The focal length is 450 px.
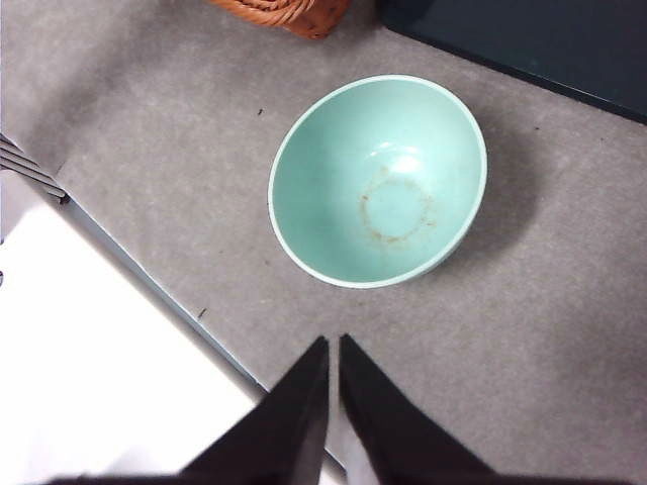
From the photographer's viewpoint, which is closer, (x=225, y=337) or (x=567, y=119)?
(x=567, y=119)

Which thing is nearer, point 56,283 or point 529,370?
point 529,370

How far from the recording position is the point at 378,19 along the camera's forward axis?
33.2cm

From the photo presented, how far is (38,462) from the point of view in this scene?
0.341m

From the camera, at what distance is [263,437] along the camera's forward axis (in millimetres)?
75

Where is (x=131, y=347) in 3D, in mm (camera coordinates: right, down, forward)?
(-147, 78, 337)

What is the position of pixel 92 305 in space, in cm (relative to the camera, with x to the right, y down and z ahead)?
(-18.9, 5.1, 36.2)

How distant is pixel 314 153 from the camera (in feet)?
0.912

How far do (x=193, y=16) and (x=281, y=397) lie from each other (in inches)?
16.08

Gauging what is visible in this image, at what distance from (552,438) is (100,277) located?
1.092ft

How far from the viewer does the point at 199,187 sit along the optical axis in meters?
0.353

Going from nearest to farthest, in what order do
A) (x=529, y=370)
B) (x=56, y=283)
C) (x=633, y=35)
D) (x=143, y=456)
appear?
(x=529, y=370), (x=633, y=35), (x=143, y=456), (x=56, y=283)

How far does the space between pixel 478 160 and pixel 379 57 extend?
0.144 meters

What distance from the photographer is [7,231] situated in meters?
0.423

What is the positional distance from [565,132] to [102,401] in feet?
1.173

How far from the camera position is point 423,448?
0.072 meters

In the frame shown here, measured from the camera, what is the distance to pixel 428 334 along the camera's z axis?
26.2 cm

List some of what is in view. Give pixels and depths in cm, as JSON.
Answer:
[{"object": "bowl", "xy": [379, 181], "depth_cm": 29.1}]
